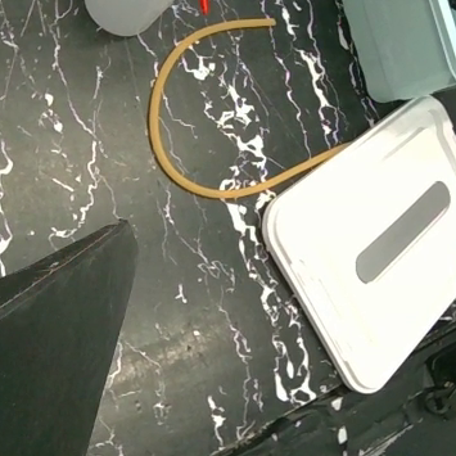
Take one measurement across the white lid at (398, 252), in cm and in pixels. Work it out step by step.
True size ≈ 20.9 cm
Edge pixels: (340, 153), (437, 319)
Apparent size = √((437 − 340)² + (319 − 153)²) = 192 px
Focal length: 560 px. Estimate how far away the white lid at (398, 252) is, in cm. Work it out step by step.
Depth = focal length × true size / apparent size = 560 × 20.9 / 192 = 61.0 cm
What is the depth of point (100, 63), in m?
0.45
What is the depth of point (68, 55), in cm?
43.4
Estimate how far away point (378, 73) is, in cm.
59.8
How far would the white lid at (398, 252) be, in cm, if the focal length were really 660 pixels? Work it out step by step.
Depth = focal length × true size / apparent size = 660 × 20.9 / 192 = 71.8 cm
